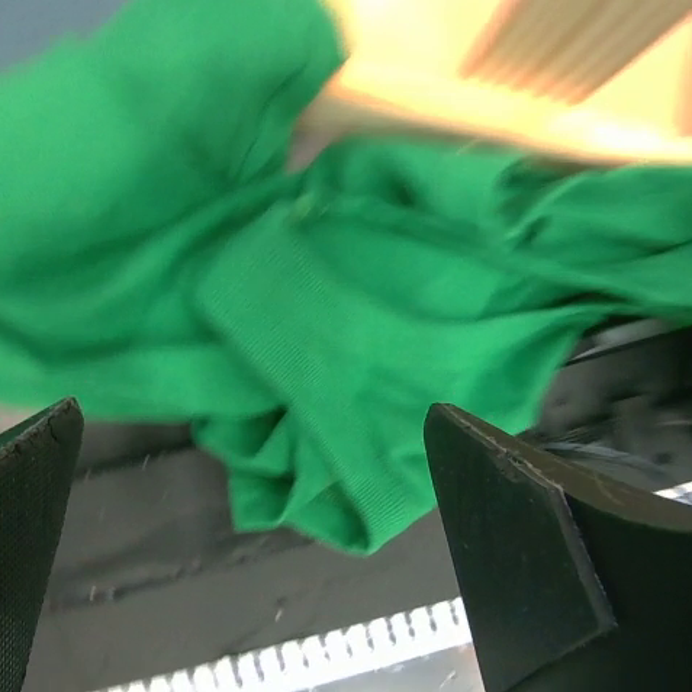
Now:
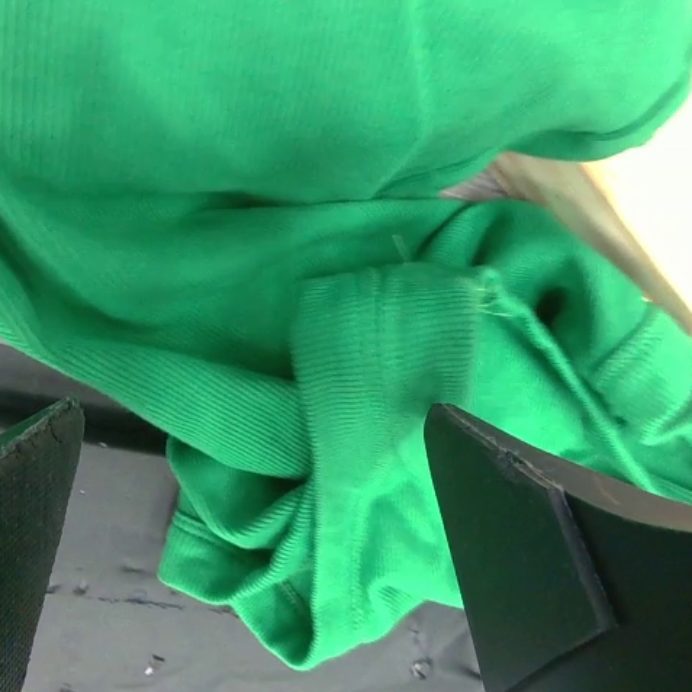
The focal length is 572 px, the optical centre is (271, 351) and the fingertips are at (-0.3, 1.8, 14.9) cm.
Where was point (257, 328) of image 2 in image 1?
[188, 310]
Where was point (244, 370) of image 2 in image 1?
[197, 343]
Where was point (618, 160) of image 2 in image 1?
[345, 71]
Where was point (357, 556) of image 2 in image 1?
[369, 444]
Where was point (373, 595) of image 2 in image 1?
[399, 466]
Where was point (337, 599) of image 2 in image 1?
[369, 481]
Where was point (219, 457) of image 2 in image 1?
[215, 411]
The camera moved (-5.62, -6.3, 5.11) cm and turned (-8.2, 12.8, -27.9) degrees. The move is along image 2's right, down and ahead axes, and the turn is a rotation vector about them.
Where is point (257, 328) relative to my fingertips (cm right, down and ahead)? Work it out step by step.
In image 1: (188, 310)
Lens distortion: small
With the camera's turn undone = (188, 310) rotated by (8.2, -12.8, 27.9) degrees = (105, 155)
Shift in y = 155 − 328 = -173 px
Pixels from centre = 155 − 351 = -196 px
Depth = (focal length × move down − pixels from centre × move ahead) / shift = (572 × (-6.3) − (-196) × 5.11) / (-173) = (-3603.6 − (-1001.56)) / (-173) = -2602.04 / (-173) = 15.0 cm
Right of the camera = (x − centre x) × depth / focal length = (257 − 271) × 15.0 / 572 = -0.4 cm
Down from the camera = (y − centre y) × depth / focal length = (328 − 351) × 15.0 / 572 = -0.6 cm
Offset = (right, down, depth) − fingertips = (-0.4, -0.6, 15.0) − (-0.3, 1.8, 14.9) = (-0.1, -2.4, 0.1) cm
If I closed now, would that point be between the fingertips? no
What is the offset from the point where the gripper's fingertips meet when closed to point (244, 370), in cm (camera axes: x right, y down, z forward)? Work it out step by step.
In image 1: (197, 343)
Lens distortion: small
With the camera's turn undone = (197, 343) rotated by (8.2, -12.8, 27.9) degrees = (98, 192)
Shift in y = 192 − 370 = -178 px
Pixels from centre = 192 − 351 = -159 px
Depth = (focal length × move down − pixels from centre × move ahead) / shift = (572 × (-6.3) − (-159) × 5.11) / (-178) = (-3603.6 − (-812.49)) / (-178) = -2791.11 / (-178) = 15.7 cm
Right of the camera = (x − centre x) × depth / focal length = (244 − 271) × 15.7 / 572 = -0.7 cm
Down from the camera = (y − centre y) × depth / focal length = (370 − 351) × 15.7 / 572 = 0.5 cm
Offset = (right, down, depth) − fingertips = (-0.7, 0.5, 15.7) − (-0.3, 1.8, 14.9) = (-0.4, -1.3, 0.8) cm
If I closed now, would that point be between the fingertips? maybe
